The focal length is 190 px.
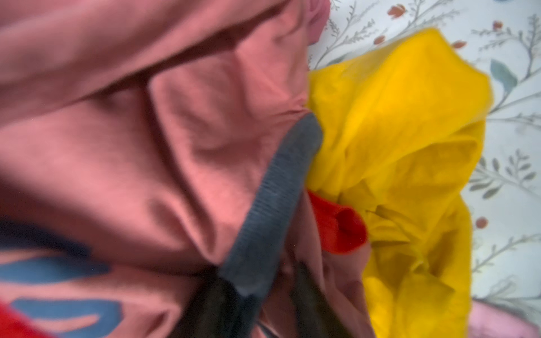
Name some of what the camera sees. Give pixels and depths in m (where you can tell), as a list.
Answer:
- dusty-pink garment (175,146)
- yellow cloth (395,117): 0.091 m

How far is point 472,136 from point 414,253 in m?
0.07

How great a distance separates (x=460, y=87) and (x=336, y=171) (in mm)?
61

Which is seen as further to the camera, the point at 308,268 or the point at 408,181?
the point at 408,181

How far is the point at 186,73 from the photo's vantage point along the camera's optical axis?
63 mm

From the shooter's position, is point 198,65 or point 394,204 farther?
point 394,204

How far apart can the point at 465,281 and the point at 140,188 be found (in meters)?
0.18

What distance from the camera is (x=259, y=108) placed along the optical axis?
7.5 cm

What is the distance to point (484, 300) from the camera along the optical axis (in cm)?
12.3

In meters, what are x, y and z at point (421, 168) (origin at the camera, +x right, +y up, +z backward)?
(0.113, -0.003, -0.134)

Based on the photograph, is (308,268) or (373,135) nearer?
(308,268)

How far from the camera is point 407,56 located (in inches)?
3.36

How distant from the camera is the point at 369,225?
0.427 ft

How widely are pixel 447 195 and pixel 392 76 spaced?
0.09 metres

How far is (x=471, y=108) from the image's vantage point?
0.08m

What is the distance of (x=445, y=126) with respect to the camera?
86 mm

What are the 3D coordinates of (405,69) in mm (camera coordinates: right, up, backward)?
(66, 41, -86)

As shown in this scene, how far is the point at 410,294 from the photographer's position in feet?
0.36
